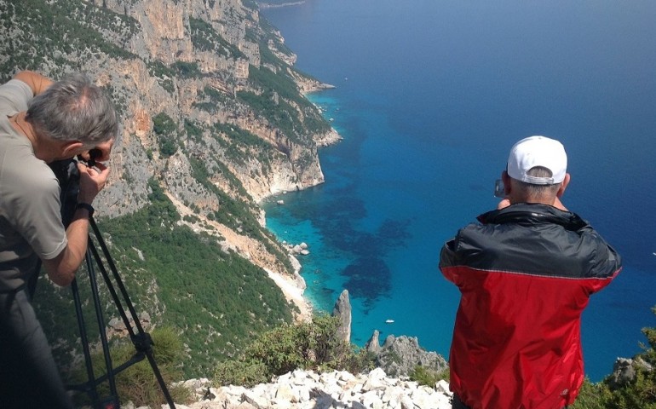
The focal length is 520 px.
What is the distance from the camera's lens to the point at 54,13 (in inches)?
724

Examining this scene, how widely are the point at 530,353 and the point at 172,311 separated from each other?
15115 millimetres

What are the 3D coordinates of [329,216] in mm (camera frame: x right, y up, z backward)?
(97, -870, -39562)

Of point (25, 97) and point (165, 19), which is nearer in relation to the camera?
point (25, 97)

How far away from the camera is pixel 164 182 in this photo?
24.5 metres

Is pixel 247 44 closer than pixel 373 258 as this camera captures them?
No

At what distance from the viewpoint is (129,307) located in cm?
217

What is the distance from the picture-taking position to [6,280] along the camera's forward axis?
1520 mm

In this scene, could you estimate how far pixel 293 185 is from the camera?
143 ft

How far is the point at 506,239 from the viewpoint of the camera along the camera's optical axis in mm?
1770

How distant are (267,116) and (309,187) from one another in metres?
8.41

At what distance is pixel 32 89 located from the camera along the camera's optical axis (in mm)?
1871

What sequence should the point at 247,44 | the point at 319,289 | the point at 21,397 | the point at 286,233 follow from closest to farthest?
the point at 21,397 < the point at 319,289 < the point at 286,233 < the point at 247,44

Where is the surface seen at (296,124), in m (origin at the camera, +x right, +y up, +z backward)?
(-2.98, 7.63, -50.06)

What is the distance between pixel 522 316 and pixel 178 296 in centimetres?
1666

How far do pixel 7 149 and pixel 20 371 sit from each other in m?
0.64

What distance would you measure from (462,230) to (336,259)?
3214 cm

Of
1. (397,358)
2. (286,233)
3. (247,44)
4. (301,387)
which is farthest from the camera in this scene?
(247,44)

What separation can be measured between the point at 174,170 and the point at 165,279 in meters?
9.09

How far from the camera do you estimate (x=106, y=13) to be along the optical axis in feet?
75.9

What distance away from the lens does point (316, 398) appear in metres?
3.73

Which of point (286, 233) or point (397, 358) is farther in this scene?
point (286, 233)

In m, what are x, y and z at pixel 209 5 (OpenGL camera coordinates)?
(-10.66, 17.85, -46.91)
